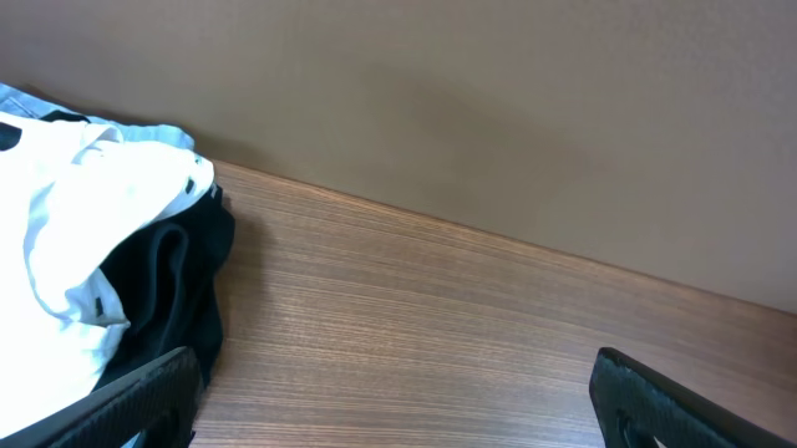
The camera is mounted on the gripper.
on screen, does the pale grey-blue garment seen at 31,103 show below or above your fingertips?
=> The pale grey-blue garment seen at 31,103 appears above the fingertips in the 2D image.
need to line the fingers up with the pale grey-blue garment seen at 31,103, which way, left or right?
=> Relative to my fingers, the pale grey-blue garment seen at 31,103 is on my left.
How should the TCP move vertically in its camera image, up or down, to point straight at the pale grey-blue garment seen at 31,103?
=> Pointing the TCP at the pale grey-blue garment seen at 31,103 means moving it in the image up.
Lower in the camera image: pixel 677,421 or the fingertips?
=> In the camera image, pixel 677,421 appears lower than the fingertips.
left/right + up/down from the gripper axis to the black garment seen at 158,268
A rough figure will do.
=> To center the black garment seen at 158,268 on the tool axis, the gripper moves 16 centimetres to the left and 7 centimetres down.
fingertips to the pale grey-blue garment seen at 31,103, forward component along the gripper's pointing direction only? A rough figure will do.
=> The approach-axis offset between the TCP and the pale grey-blue garment seen at 31,103 is 29 centimetres.
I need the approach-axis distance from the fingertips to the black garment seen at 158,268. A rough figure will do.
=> The along-axis distance from the fingertips to the black garment seen at 158,268 works out to 15 centimetres.
